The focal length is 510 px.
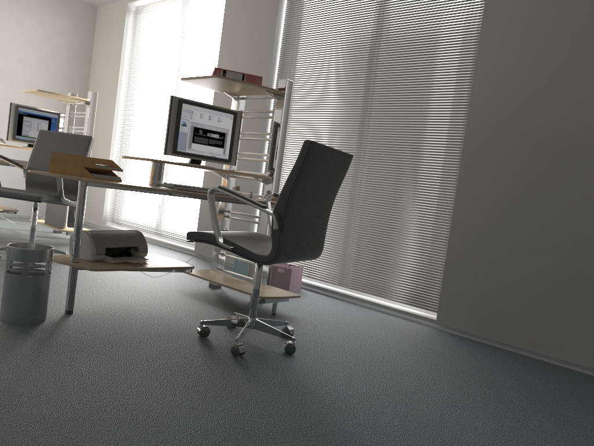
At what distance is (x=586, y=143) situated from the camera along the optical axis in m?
3.05

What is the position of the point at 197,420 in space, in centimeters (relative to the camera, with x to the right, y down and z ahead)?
(-33, 66, 173)

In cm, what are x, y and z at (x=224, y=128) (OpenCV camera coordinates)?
(-49, -64, 349)

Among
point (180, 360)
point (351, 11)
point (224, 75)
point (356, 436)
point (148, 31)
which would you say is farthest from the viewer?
point (148, 31)

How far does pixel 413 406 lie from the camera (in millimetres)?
2112

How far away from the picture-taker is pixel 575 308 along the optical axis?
305cm

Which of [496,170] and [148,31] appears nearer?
[496,170]

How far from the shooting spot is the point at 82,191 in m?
2.71

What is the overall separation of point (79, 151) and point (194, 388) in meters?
2.95

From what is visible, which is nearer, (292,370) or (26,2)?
(292,370)

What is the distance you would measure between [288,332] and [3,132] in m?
5.44

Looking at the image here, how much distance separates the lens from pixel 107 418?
1659 mm

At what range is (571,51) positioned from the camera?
10.2 feet

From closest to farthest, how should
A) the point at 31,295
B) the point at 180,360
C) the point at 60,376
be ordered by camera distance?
the point at 60,376
the point at 180,360
the point at 31,295

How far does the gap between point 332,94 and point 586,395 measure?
2933 millimetres

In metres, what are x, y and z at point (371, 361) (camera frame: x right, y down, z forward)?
(0.38, 0.71, 2.64)

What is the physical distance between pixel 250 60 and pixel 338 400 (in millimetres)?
3791

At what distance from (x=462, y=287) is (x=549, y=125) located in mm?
1170

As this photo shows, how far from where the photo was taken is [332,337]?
3004 mm

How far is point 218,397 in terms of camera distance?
194 centimetres

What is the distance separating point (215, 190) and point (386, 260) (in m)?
1.90

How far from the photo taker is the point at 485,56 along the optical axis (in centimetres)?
347

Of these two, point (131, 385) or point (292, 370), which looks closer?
point (131, 385)
